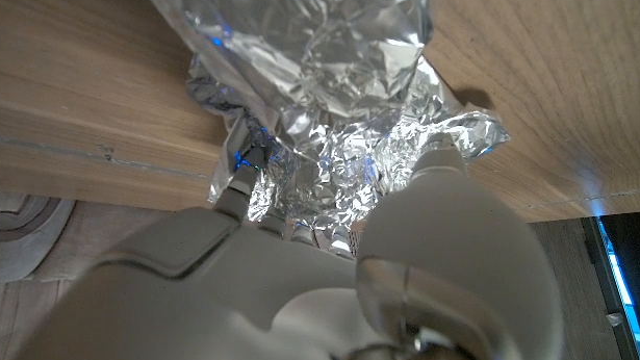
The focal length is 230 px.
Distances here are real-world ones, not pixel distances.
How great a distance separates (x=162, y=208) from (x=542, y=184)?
649mm

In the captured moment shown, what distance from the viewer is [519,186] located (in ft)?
1.094

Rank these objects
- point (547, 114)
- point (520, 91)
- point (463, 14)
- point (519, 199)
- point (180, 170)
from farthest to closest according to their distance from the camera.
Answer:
point (519, 199) > point (180, 170) > point (547, 114) > point (520, 91) > point (463, 14)

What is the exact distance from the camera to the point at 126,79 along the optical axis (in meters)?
0.143

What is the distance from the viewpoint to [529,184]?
0.326 meters

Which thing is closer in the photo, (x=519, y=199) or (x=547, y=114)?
(x=547, y=114)

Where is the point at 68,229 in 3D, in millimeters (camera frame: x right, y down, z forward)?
(-440, 80, 404)

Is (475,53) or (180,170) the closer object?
(475,53)

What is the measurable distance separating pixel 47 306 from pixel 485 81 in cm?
64.2

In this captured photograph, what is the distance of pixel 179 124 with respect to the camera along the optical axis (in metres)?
0.187

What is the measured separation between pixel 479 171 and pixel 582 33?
0.178 metres

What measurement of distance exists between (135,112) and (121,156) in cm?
9.8

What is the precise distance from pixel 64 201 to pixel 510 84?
0.638 meters

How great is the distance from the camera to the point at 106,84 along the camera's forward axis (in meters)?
0.147

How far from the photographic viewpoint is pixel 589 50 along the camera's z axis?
13.2 centimetres

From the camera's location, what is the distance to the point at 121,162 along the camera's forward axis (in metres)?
0.255

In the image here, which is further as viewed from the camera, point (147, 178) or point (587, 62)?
point (147, 178)

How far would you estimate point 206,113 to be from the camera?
174mm

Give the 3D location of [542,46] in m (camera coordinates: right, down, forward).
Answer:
(0.123, -0.068, 0.129)

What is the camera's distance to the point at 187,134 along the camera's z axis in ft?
0.657

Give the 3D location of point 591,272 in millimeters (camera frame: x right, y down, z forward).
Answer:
(1679, 527, 1402)

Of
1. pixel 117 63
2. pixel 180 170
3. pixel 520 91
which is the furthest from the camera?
pixel 180 170

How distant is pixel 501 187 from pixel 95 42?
1.449ft
